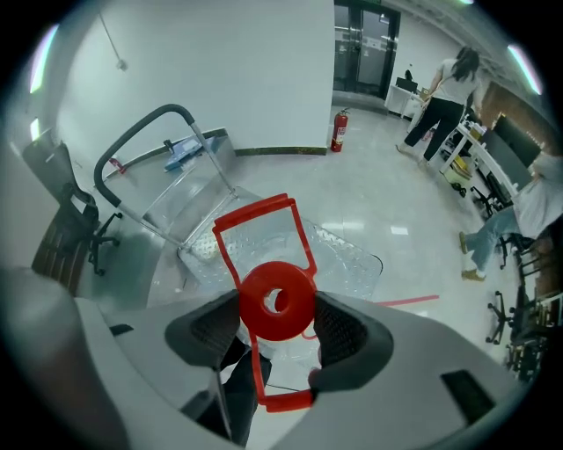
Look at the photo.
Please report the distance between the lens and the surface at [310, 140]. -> 119.7cm
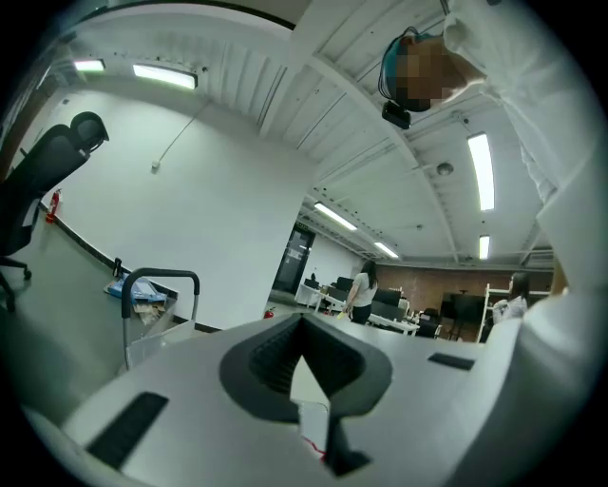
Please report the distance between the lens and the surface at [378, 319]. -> 208.0cm
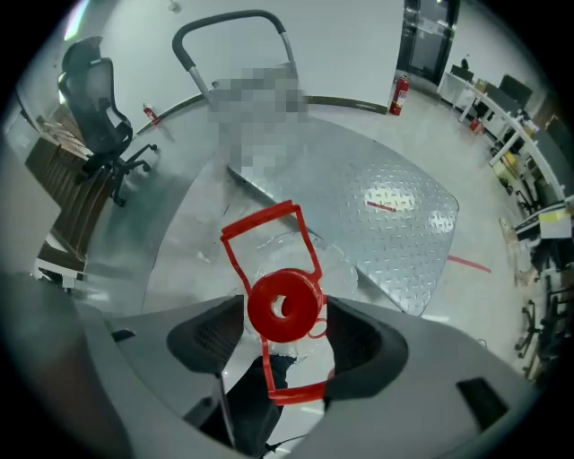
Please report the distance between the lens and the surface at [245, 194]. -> 77.5cm
